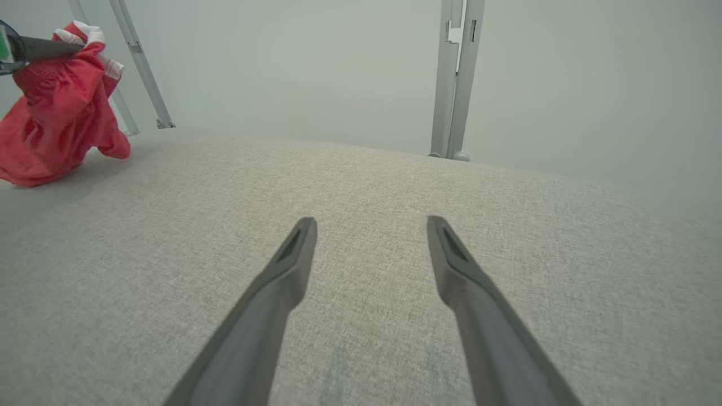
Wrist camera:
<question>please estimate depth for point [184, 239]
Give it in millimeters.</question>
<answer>229</answer>
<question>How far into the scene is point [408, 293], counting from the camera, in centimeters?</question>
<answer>17.3</answer>
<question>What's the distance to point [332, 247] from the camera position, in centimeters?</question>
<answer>21.0</answer>
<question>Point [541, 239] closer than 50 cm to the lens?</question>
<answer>yes</answer>
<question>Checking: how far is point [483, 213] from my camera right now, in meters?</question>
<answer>0.239</answer>
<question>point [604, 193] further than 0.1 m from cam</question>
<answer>yes</answer>
